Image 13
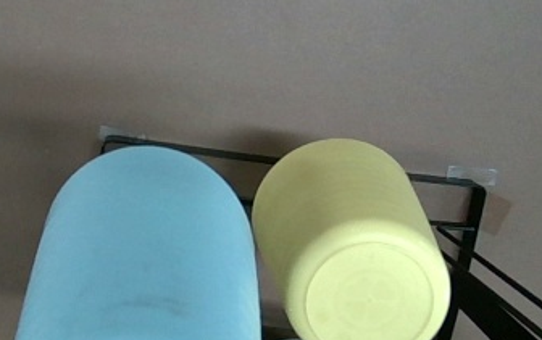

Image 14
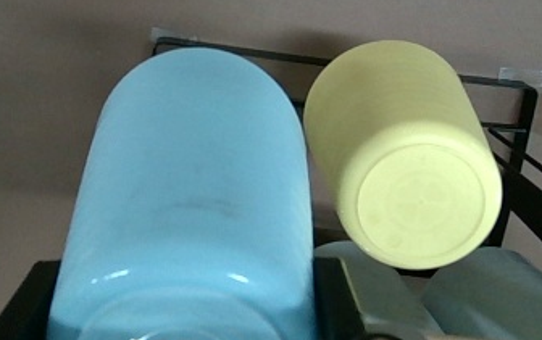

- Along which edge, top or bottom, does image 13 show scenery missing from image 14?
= top
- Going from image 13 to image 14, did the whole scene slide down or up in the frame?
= up
